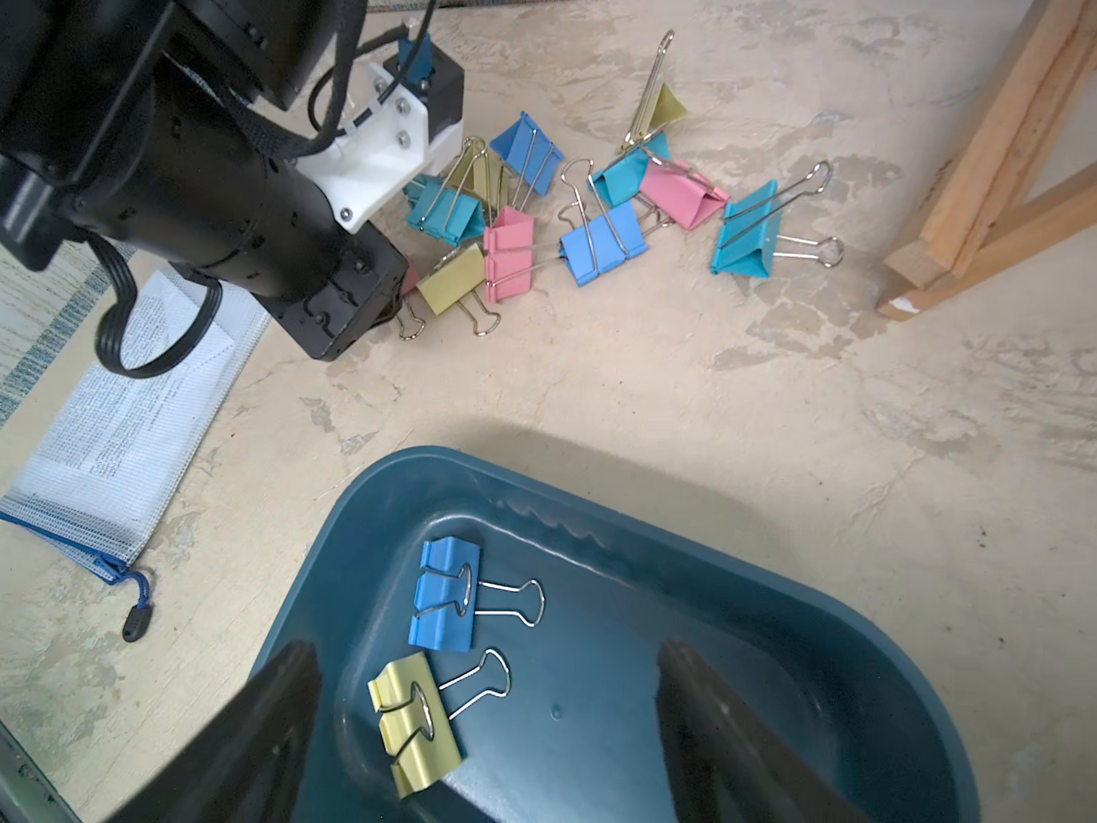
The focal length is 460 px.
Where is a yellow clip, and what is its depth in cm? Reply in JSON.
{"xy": [416, 720], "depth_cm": 21.7}
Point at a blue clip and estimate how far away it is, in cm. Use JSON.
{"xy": [444, 605], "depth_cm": 23.4}
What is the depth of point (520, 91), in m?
0.42
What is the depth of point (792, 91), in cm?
34.0
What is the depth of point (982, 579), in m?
0.20
